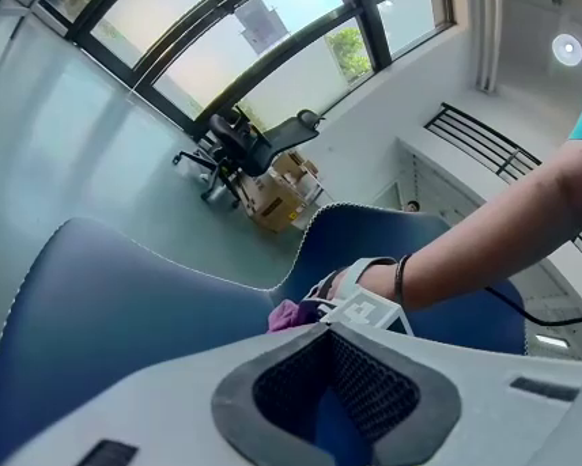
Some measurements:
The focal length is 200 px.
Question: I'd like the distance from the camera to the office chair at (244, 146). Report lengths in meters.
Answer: That's 1.587 m.

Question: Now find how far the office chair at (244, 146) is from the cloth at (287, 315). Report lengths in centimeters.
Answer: Roughly 154.2 cm.

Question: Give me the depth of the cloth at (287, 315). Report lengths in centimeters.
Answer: 35.9 cm, roughly.

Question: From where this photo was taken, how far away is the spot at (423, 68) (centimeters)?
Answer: 223.6 cm or so.

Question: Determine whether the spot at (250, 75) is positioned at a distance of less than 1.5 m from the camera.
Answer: no

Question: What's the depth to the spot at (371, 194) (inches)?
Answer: It's 163.3 in away.

